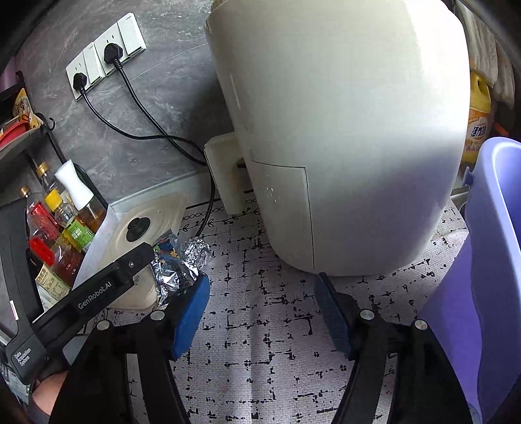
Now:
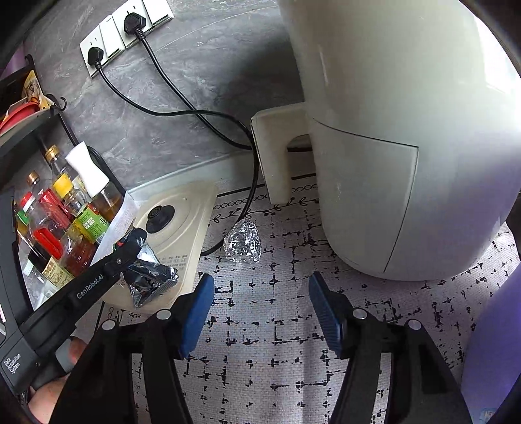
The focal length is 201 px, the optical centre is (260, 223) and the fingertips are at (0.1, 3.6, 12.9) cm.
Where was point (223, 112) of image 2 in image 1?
[187, 136]
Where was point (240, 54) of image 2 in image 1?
[201, 82]
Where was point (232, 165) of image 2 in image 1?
[198, 181]
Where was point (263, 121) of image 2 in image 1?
[213, 148]
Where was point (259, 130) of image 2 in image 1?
[211, 156]
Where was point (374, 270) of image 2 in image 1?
[308, 268]
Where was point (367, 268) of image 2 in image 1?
[301, 266]
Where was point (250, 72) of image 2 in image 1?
[209, 99]
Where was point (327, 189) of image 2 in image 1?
[259, 203]
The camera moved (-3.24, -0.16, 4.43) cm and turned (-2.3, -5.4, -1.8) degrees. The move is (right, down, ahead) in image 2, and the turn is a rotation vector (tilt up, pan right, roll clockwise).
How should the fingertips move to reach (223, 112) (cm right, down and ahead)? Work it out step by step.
Same point in image 1: (187, 136)
Lens distortion: too large to triangulate
Depth ≈ 25.8 cm
Right of the camera ≈ -5.4 cm
Down from the camera ≈ -16.3 cm
From the fingertips = (right, down, depth) - fingertips = (-5.4, -16.3, 25.8) - (0.1, 3.6, 12.9) = (-5.5, -19.9, 12.9) cm
Between the fingers? no
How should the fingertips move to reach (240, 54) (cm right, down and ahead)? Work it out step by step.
Same point in image 1: (201, 82)
Lens distortion: too large to triangulate
Depth ≈ 19.4 cm
Right of the camera ≈ -2.6 cm
Down from the camera ≈ -22.3 cm
From the fingertips = (right, down, depth) - fingertips = (-2.6, -22.3, 19.4) - (0.1, 3.6, 12.9) = (-2.7, -25.9, 6.5) cm
Between the fingers? no
